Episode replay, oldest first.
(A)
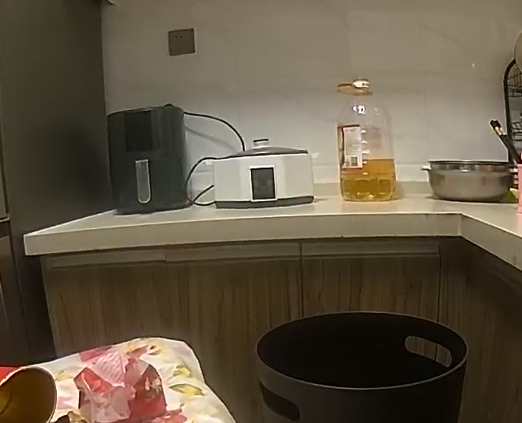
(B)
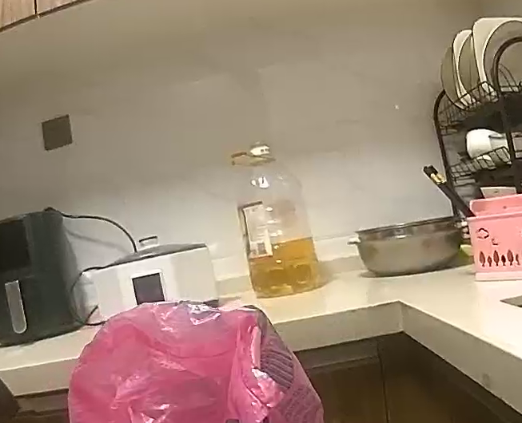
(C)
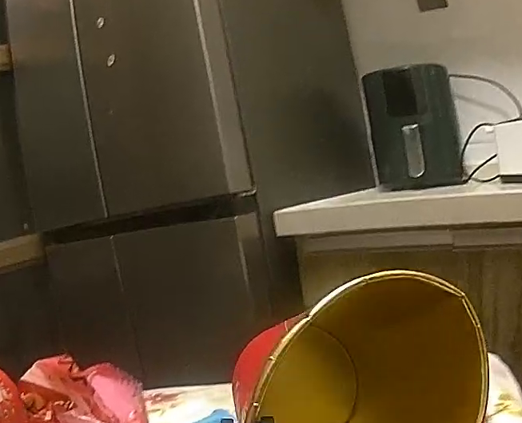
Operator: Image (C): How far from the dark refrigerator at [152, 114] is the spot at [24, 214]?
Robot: 674 mm.
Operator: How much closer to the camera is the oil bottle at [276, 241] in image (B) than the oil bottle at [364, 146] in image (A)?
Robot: 246 mm.
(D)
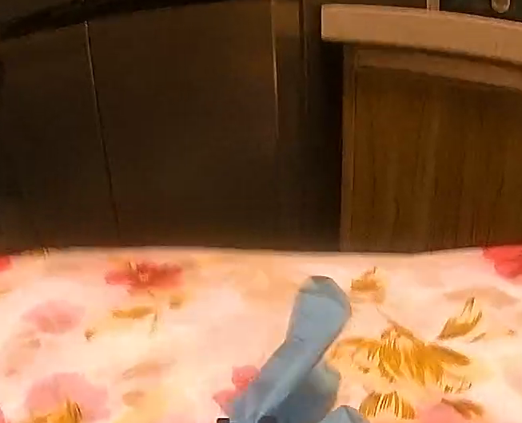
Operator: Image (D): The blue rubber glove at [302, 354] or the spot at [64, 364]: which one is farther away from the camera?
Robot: The spot at [64, 364].
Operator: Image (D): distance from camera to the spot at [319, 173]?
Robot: 751 mm.
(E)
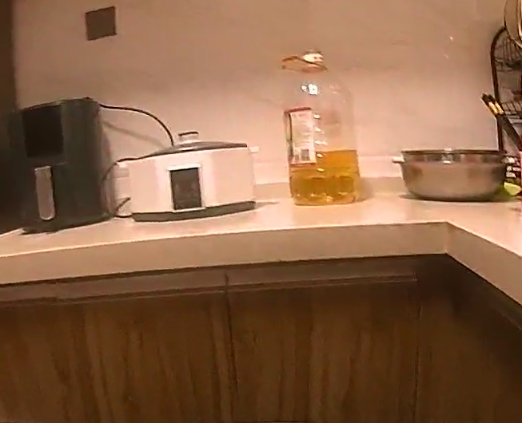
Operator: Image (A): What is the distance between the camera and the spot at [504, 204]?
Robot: 1258 mm.
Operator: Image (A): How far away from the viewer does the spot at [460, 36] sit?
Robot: 1469 mm.
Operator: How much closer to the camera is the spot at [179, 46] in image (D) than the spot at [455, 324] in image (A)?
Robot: 324 mm.
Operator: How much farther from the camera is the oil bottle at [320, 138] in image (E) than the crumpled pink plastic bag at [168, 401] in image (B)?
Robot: 900 mm.
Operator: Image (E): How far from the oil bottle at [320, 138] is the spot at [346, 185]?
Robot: 113 mm.
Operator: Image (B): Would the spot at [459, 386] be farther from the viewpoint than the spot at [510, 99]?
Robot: No.
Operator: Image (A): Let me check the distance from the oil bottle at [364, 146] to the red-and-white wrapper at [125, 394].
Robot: 1015 mm.
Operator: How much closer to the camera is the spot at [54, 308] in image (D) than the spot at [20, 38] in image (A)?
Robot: 841 mm.
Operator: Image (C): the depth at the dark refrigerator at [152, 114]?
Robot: 967 mm.
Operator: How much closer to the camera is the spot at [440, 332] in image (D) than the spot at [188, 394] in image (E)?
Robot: 527 mm.
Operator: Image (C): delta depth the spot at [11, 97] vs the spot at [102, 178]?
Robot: 284 mm.
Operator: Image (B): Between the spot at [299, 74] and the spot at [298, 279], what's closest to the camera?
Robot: The spot at [298, 279].
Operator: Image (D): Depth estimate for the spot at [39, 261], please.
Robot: 288 mm.
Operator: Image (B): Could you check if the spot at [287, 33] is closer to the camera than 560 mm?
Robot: No.
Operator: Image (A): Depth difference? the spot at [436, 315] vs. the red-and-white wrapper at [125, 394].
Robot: 540 mm.
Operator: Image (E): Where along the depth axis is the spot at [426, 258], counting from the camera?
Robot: 721 mm.
